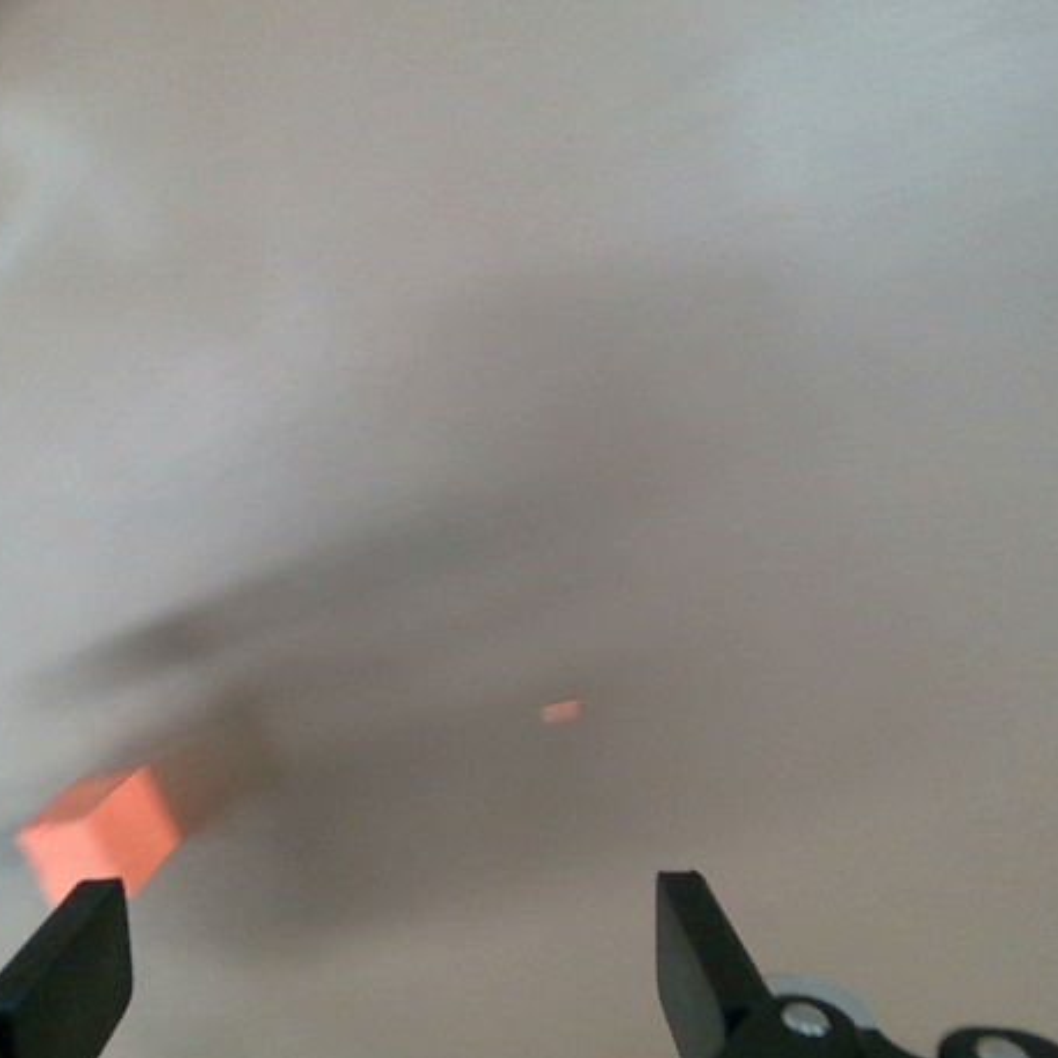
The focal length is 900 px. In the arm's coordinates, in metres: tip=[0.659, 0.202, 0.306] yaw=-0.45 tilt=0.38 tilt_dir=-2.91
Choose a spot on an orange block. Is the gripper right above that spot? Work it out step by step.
Orange block: at (109, 827)
Going straight down, the gripper lands at: (610, 468)
Error right in the picture: about -0.288 m
Error up in the picture: about -0.230 m
Picture right, in the arm's axes = (cos(yaw), sin(yaw)) = (cos(-0.45), sin(-0.45)) = (0.900, -0.435)
Picture up, in the arm's axes = (-sin(yaw), cos(yaw)) = (0.435, 0.900)
Move = error right * picture right + error up * picture up = -0.288 * (0.900, -0.435) + (-0.230) * (0.435, 0.900) = (-0.359, -0.082) m
Target = tip + move = (0.659, 0.202) + (-0.359, -0.082) = (0.300, 0.120) m
Length of the move = sqrt((-0.359)^2 + (-0.082)^2) = 0.368 m
Lined up (within 0.02 m)? 0.368 >= 0.02, so no
